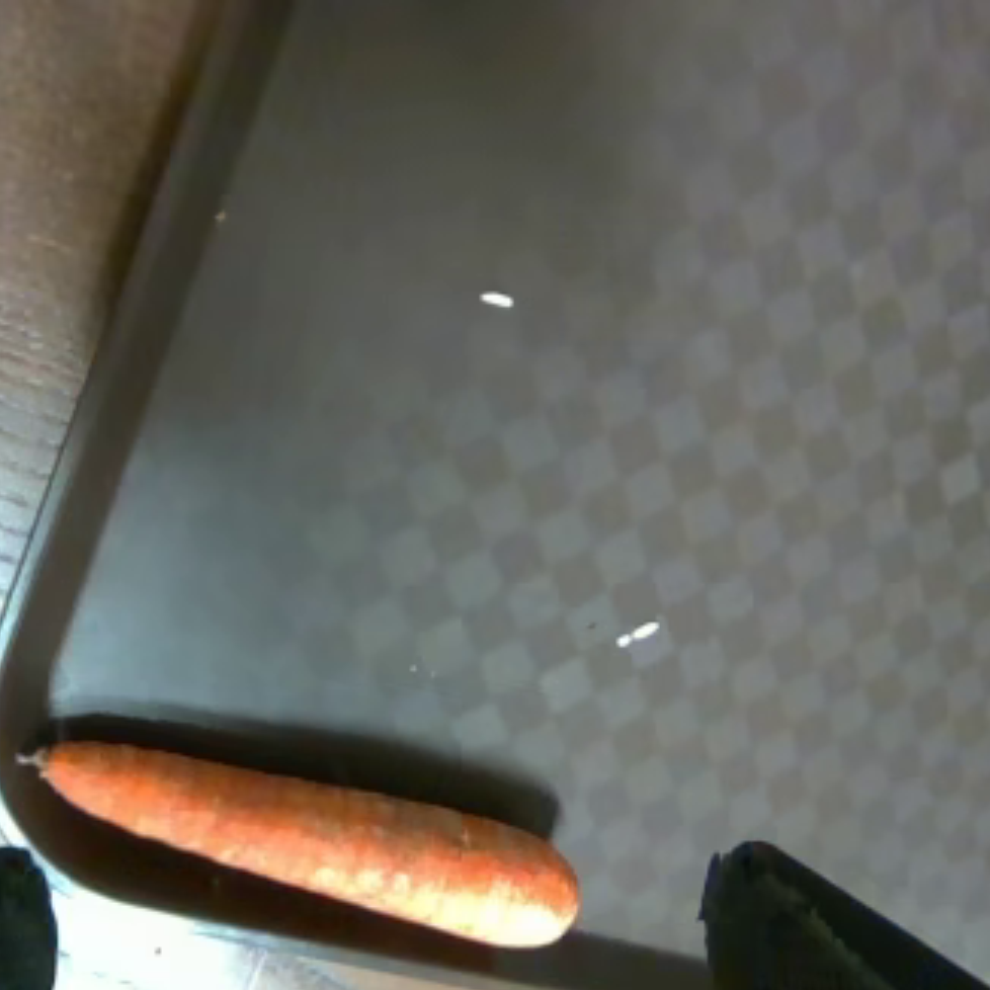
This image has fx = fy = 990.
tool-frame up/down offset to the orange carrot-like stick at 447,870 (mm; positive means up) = -94
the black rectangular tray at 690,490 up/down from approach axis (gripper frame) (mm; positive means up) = -23
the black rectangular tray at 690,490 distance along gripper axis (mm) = 157
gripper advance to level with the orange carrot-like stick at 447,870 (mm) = 100
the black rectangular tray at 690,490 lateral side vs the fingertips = right
